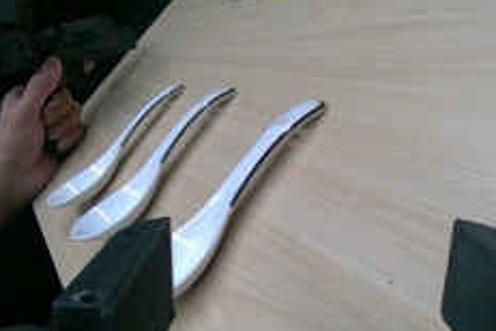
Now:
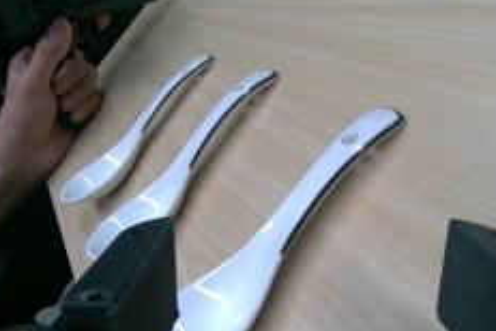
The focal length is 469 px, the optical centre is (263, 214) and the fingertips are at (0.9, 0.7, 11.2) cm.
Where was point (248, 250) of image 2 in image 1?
[203, 214]
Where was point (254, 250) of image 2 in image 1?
[208, 213]
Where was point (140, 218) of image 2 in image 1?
[121, 208]
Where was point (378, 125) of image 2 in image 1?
[304, 110]
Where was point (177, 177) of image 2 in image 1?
[150, 172]
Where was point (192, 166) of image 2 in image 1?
[163, 162]
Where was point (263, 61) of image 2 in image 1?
[222, 82]
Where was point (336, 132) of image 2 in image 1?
[273, 121]
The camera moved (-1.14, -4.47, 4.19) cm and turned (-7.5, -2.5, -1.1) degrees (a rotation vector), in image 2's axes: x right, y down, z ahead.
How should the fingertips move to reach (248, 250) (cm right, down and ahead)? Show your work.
Match in image 1: (203, 214)
Lens distortion: small
Corrected for the turn = (203, 214) rotated by (7.5, 2.5, 1.1) degrees = (224, 151)
Parallax in y = 151 - 250 = -99 px
Pixels from centre = 151 - 214 = -63 px
Depth = (focal length × move down - pixels from centre × move ahead) / parallax = (469 × (-4.47) - (-63) × 4.19) / (-99) = (-2096.43 - (-263.97)) / (-99) = -1832.46 / (-99) = 18.5 cm
Right of the camera = (x - centre x) × depth / focal length = (248 - 263) × 18.5 / 469 = -0.6 cm
Down from the camera = (y - centre y) × depth / focal length = (250 - 214) × 18.5 / 469 = 1.4 cm
From the fingertips = (right, down, depth) - fingertips = (-0.6, 1.4, 18.5) - (0.9, 0.7, 11.2) = (-1.5, 0.7, 7.3) cm
Would closing now pinch that exact spot? no
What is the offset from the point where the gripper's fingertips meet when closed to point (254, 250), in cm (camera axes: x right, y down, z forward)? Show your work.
Match in image 1: (208, 213)
Lens distortion: small
Corrected for the turn = (208, 213) rotated by (7.5, 2.5, 1.1) degrees = (229, 150)
Parallax in y = 150 - 250 = -100 px
Pixels from centre = 150 - 214 = -64 px
Depth = (focal length × move down - pixels from centre × move ahead) / parallax = (469 × (-4.47) - (-64) × 4.19) / (-100) = (-2096.43 - (-268.16)) / (-100) = -1828.27 / (-100) = 18.3 cm
Right of the camera = (x - centre x) × depth / focal length = (254 - 263) × 18.3 / 469 = -0.4 cm
Down from the camera = (y - centre y) × depth / focal length = (250 - 214) × 18.3 / 469 = 1.4 cm
From the fingertips = (right, down, depth) - fingertips = (-0.4, 1.4, 18.3) - (0.9, 0.7, 11.2) = (-1.3, 0.7, 7.1) cm
Would closing now pinch that exact spot? no
